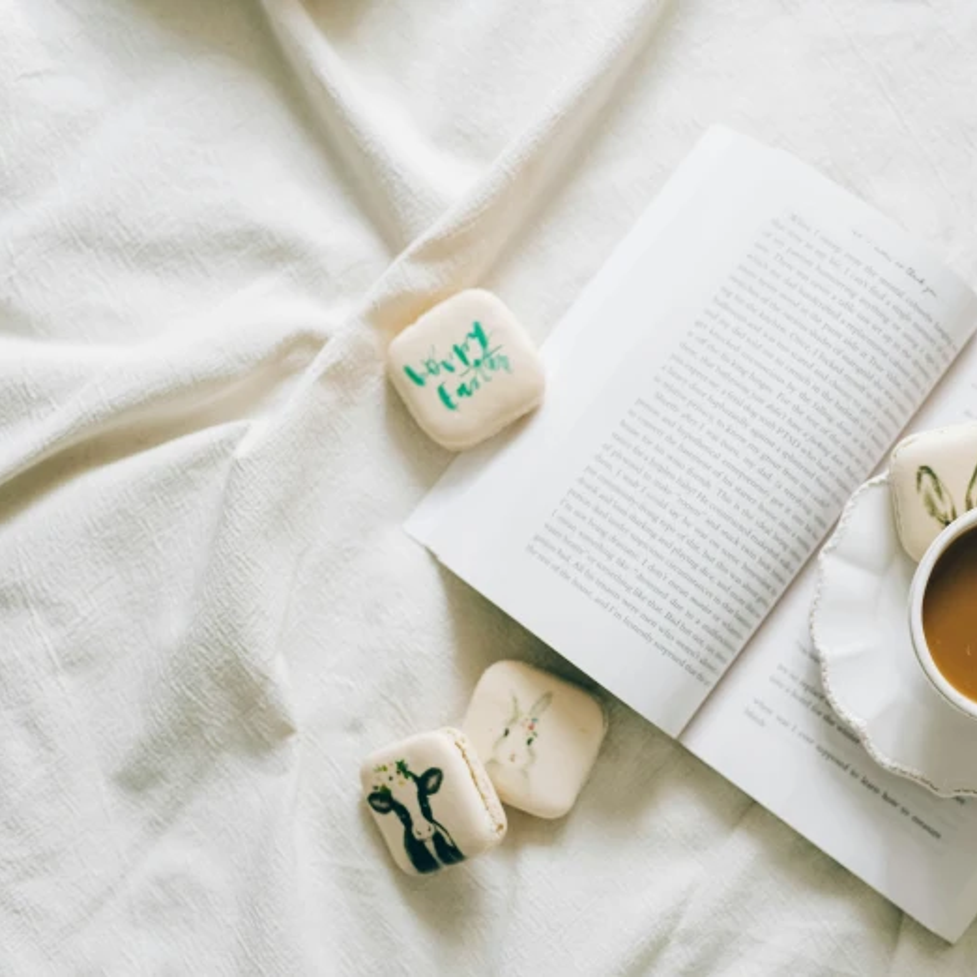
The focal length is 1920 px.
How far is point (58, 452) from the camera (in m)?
0.78
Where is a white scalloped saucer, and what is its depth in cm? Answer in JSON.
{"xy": [899, 680], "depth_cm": 75.1}
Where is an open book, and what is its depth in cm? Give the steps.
Pixel: (755, 489)
Edge pixels: (676, 174), (929, 927)
Size in the image = √((929 - 676)² + (927 - 174)²) = 794 px
Actual size ≈ 32.1 cm
Distance from the camera = focal length × actual size / size in the image = 1920 × 32.1 / 794 = 77.6 cm
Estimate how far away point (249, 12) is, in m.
0.81
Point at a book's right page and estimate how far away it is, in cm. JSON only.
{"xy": [831, 762], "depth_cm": 77.4}
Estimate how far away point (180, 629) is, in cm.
76.7
